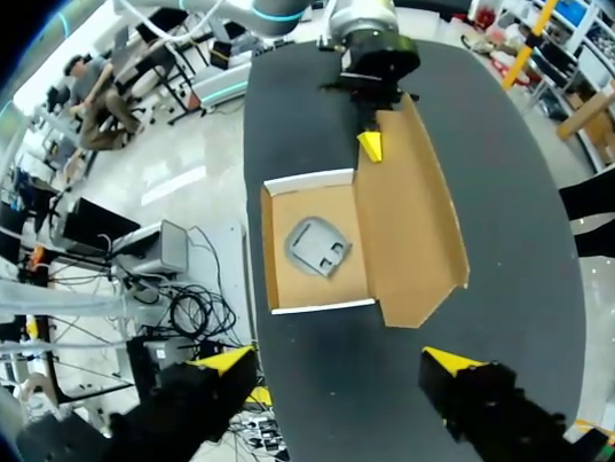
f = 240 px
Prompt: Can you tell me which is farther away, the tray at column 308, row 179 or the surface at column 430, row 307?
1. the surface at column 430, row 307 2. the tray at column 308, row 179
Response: 2

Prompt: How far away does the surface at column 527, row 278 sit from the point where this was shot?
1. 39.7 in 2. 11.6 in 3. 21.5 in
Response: 2

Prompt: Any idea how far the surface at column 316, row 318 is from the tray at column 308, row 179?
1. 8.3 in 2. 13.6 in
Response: 1

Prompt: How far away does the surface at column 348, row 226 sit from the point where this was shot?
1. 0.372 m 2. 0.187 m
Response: 1

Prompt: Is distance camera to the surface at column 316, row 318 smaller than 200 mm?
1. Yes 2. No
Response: 2

